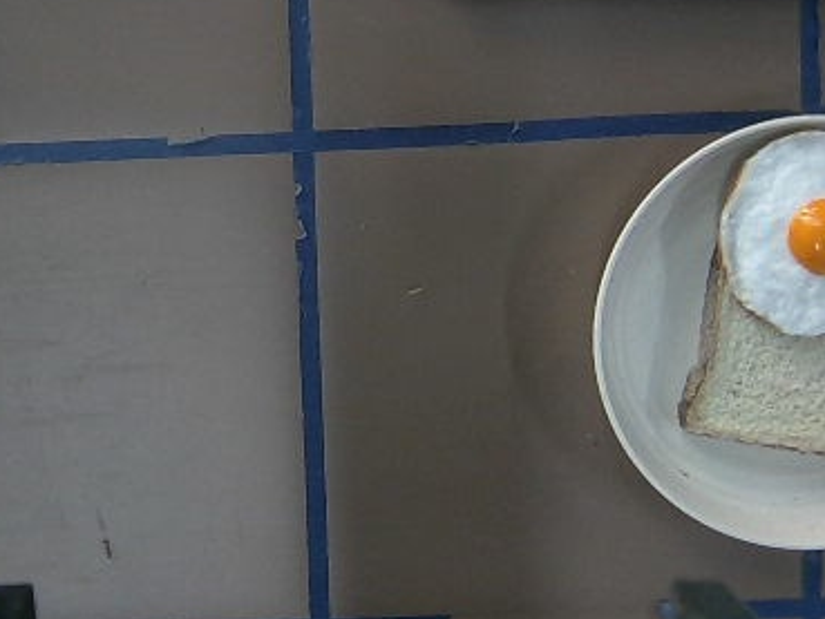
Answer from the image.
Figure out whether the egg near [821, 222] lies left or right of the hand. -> right
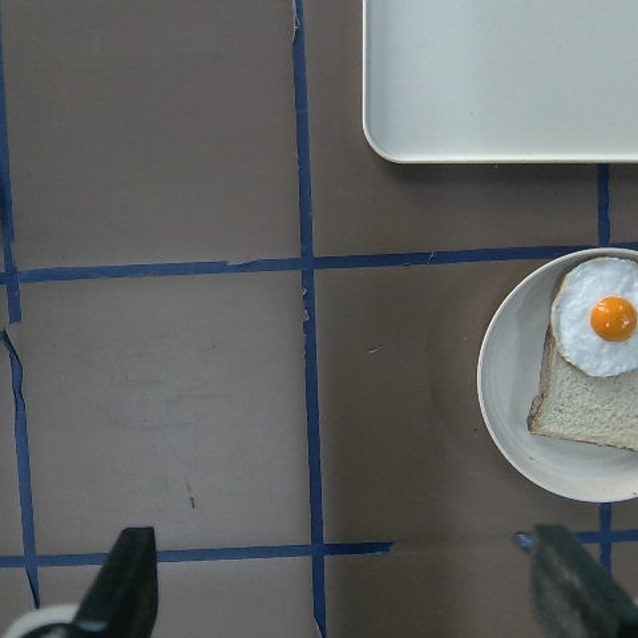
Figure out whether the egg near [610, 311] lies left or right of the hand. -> right
